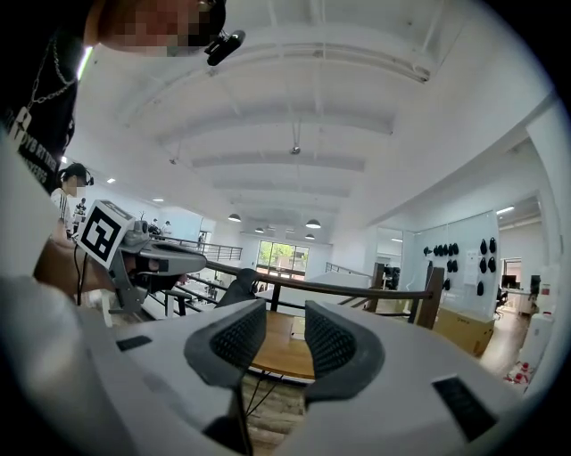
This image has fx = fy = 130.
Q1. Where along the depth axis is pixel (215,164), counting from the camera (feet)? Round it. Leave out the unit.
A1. 12

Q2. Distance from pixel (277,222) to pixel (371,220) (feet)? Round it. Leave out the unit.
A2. 15

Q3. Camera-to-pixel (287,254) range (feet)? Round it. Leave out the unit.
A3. 21

